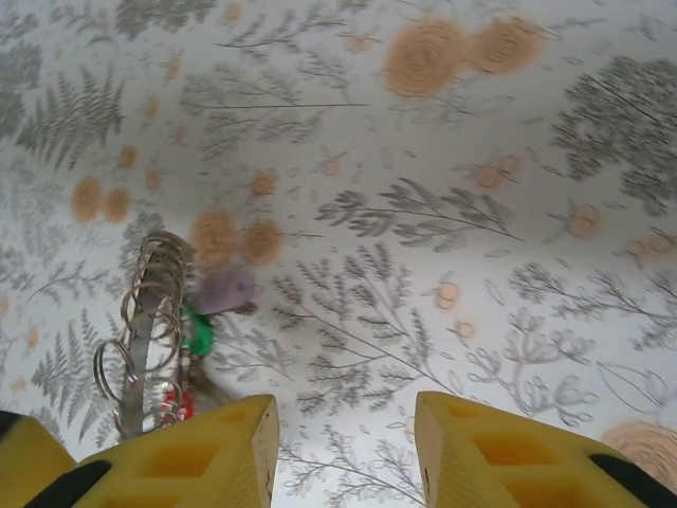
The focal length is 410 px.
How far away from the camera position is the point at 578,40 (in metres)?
0.194

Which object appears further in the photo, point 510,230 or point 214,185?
point 214,185

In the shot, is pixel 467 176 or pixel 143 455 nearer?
pixel 143 455

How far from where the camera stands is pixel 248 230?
267mm

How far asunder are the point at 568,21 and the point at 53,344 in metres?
0.425

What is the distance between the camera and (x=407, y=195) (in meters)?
0.223

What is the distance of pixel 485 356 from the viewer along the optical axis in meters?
0.197

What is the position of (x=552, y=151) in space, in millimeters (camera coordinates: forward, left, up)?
(194, -100, 48)

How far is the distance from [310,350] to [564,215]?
0.489ft

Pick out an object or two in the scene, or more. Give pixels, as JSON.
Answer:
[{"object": "keyring", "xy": [153, 302]}]

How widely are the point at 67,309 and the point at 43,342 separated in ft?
0.133

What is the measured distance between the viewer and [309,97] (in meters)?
0.258

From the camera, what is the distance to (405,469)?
20.7 cm

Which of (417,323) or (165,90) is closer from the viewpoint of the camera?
(417,323)

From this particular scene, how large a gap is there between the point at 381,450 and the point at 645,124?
19.7 cm

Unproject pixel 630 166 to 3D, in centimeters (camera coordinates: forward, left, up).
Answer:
(17.9, -12.7, 3.8)

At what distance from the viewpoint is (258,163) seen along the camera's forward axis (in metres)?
0.269

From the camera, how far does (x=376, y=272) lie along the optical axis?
0.226 metres
